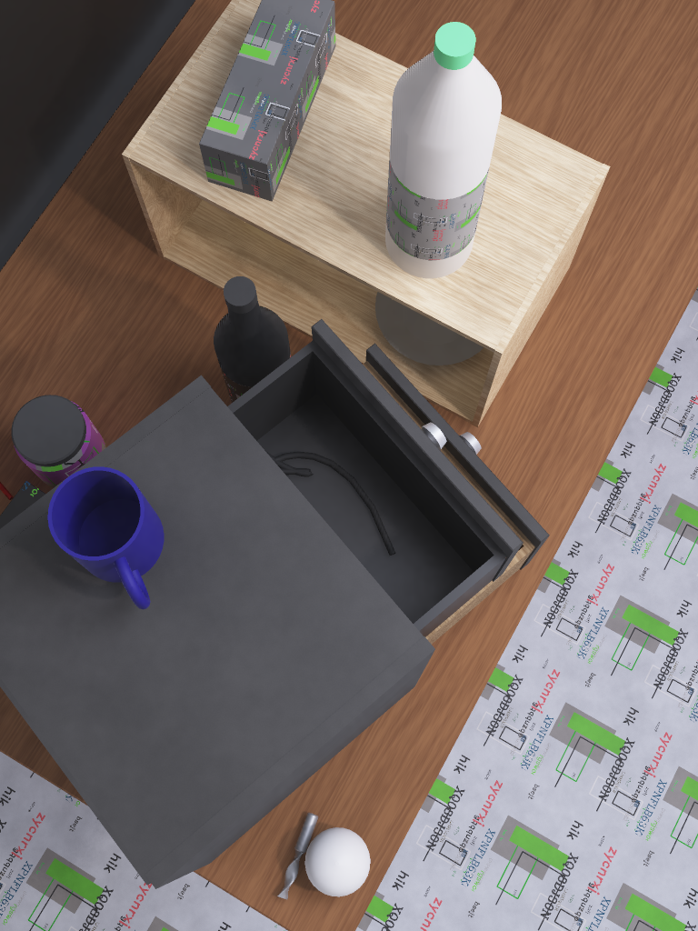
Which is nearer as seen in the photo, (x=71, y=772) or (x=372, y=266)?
(x=71, y=772)

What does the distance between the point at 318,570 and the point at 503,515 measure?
0.946ft

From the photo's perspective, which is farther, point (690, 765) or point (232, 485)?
point (690, 765)

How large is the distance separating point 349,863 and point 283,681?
0.31 metres

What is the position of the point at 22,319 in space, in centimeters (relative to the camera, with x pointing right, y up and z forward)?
(-39.3, 17.5, 135.8)

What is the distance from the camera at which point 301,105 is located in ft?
3.71

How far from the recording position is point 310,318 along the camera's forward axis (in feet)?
4.42

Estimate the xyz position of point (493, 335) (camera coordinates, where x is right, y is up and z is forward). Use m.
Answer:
(0.140, 0.126, 1.101)

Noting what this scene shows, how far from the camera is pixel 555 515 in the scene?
1287 mm

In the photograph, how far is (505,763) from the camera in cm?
196.1

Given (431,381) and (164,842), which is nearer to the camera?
(164,842)

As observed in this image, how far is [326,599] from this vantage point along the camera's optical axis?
36.41 inches

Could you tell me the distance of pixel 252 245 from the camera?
1375 mm

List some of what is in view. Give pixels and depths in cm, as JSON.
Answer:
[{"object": "jar", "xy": [54, 437], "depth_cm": 120.5}, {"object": "ball", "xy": [337, 862], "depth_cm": 112.1}]

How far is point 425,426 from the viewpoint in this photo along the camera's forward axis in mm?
1047

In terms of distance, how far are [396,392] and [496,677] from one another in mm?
956

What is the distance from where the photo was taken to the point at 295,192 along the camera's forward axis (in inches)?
45.13

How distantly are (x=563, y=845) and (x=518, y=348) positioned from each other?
103.0cm
